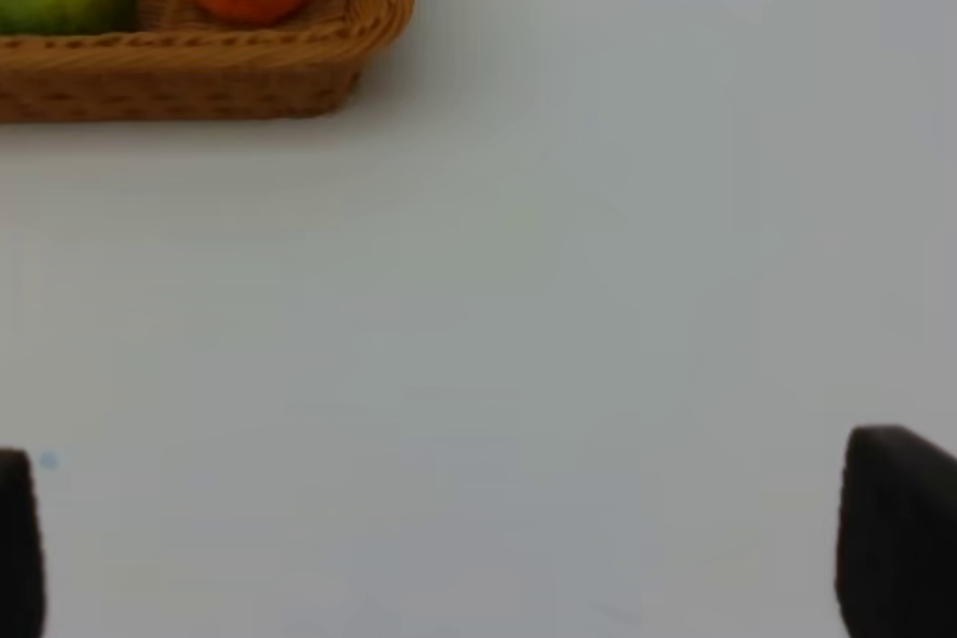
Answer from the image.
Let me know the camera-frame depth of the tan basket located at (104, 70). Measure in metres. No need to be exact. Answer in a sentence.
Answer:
The distance from the camera to the tan basket located at (104, 70) is 0.48 meters.
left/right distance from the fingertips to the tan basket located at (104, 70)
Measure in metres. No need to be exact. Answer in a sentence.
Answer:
Compared with the fingertips, the tan basket located at (104, 70) sits off to the side by 0.13 meters to the left.
